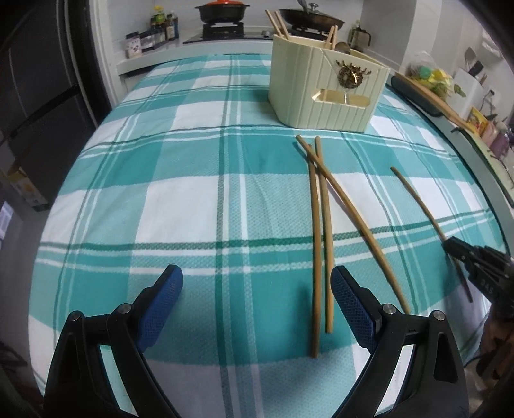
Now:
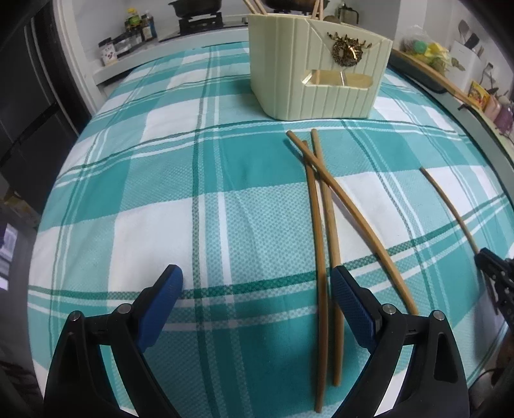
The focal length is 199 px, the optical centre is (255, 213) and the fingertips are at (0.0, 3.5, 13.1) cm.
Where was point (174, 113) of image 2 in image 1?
[201, 110]
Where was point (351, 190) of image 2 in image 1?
[343, 184]
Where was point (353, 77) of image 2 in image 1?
[353, 97]
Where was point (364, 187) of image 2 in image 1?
[354, 183]
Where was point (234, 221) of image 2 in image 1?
[252, 195]
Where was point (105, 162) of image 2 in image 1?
[136, 142]
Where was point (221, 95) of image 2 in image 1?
[242, 101]
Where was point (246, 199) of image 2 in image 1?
[261, 181]
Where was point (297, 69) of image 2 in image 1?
[309, 87]
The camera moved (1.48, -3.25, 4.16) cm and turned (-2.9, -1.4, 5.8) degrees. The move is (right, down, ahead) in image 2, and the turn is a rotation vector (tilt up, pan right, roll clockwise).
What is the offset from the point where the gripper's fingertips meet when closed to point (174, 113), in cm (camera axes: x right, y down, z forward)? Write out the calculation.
Match in image 1: (201, 110)
Lens distortion: too large to triangulate
Depth by eye ≈ 23.2 cm
Right of the camera ≈ -11.1 cm
Down from the camera ≈ -13.6 cm
From the fingertips = (right, down, depth) - fingertips = (-11.1, -13.6, 23.2) - (0.0, 3.5, 13.1) = (-11.1, -17.1, 10.1) cm
Would the fingertips close on that exact spot? no
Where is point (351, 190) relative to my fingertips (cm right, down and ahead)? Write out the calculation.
Match in image 1: (343, 184)
Lens distortion: too large to triangulate
Depth by eye ≈ 15.7 cm
Right of the camera ≈ 8.3 cm
Down from the camera ≈ -1.9 cm
From the fingertips = (right, down, depth) - fingertips = (8.3, -1.9, 15.7) - (0.0, 3.5, 13.1) = (8.3, -5.4, 2.6) cm
Would the fingertips close on that exact spot? no
